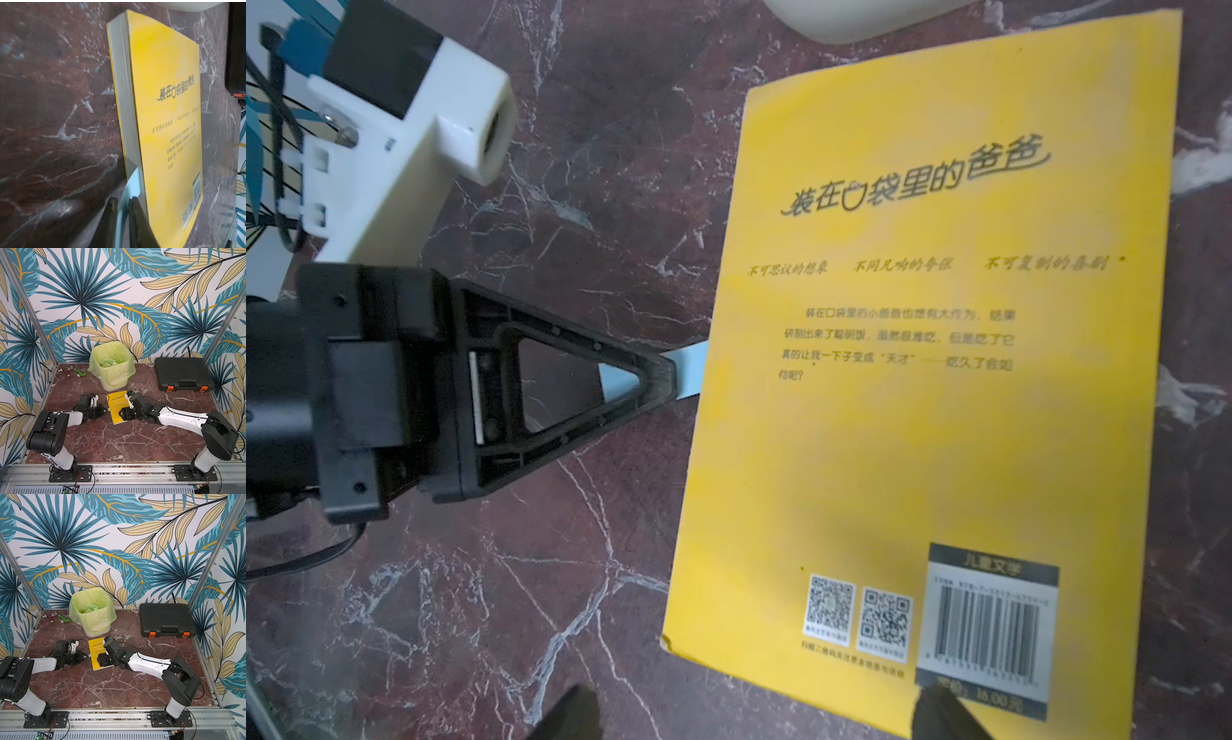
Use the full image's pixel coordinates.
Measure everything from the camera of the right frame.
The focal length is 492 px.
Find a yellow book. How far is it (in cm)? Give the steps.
Pixel: (938, 416)
Opposite edges: (892, 733), (944, 47)
Span in pixels = sqrt((944 - 892)^2 + (733 - 47)^2) = 688 px
Physical span: about 20.9 cm
Depth = focal length * physical span / span in pixels = 492 * 20.9 / 688 = 14.9 cm
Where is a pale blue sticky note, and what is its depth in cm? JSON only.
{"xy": [692, 370], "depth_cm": 20.6}
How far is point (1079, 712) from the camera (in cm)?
13.0
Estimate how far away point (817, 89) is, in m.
0.188
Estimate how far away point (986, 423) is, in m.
0.148
